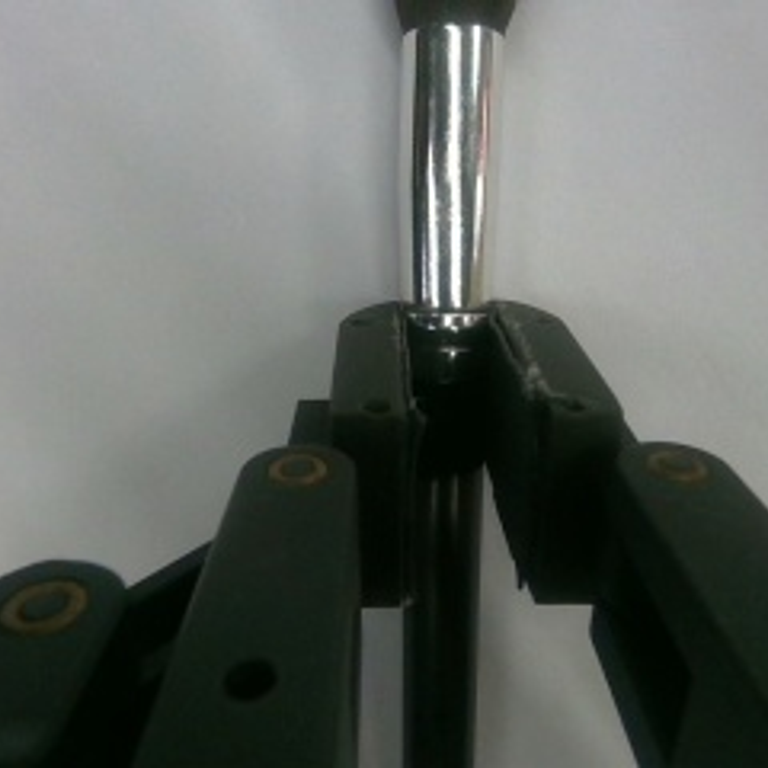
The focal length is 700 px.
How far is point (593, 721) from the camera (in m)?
0.117
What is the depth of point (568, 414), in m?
0.073
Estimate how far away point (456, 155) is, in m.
0.085
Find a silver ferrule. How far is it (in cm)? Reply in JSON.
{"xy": [449, 56], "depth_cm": 8.4}
